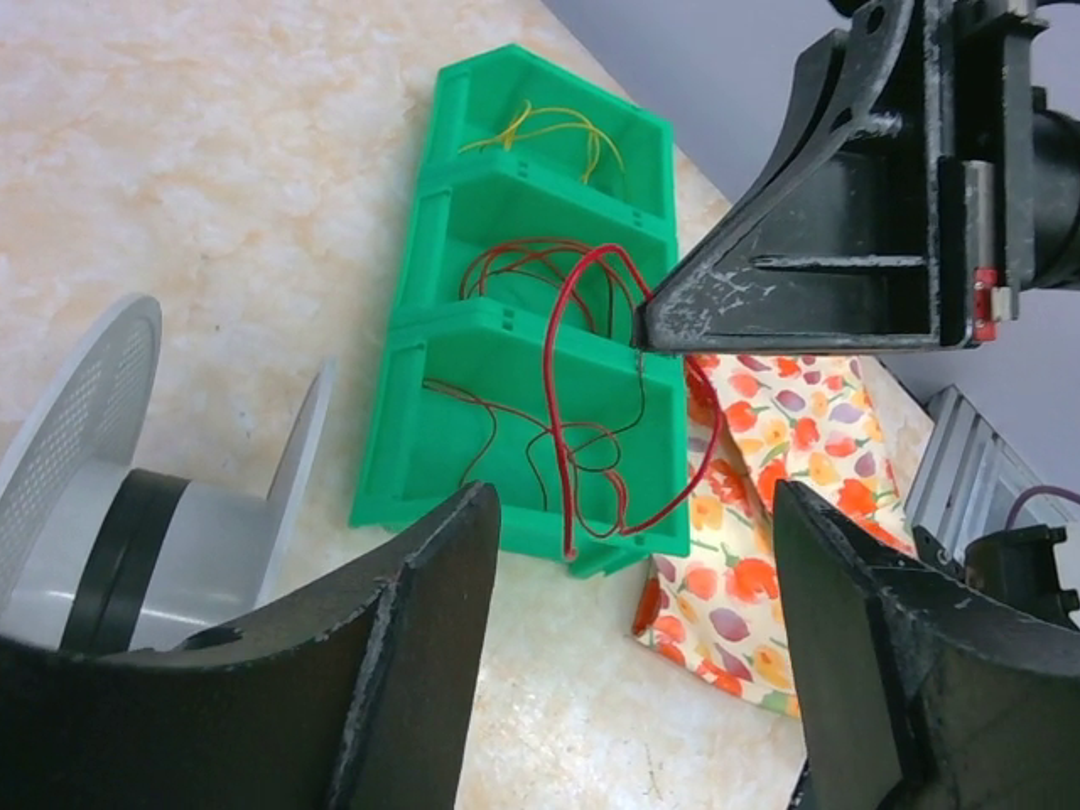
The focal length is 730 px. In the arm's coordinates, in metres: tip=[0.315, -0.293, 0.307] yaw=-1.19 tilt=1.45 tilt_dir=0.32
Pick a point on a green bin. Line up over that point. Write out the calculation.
Green bin: at (490, 316)
Going straight down, the gripper lands at: (346, 714)
Offset right in the picture: about 0.020 m
Offset up in the picture: about 0.201 m
Picture right, in the arm's axes = (cos(yaw), sin(yaw)) = (cos(-1.19), sin(-1.19)) = (0.372, -0.928)
Picture up, in the arm's axes = (-sin(yaw), cos(yaw)) = (0.928, 0.372)
Move = offset right * picture right + offset up * picture up = 0.020 * (0.372, -0.928) + 0.201 * (0.928, 0.372) = (0.194, 0.056) m
New position = tip + move = (0.315, -0.293) + (0.194, 0.056) = (0.509, -0.237) m
Distance to move = sqrt(0.194^2 + 0.056^2) = 0.202 m
Already lined up (within 0.02 m)? 0.202 >= 0.02, so no
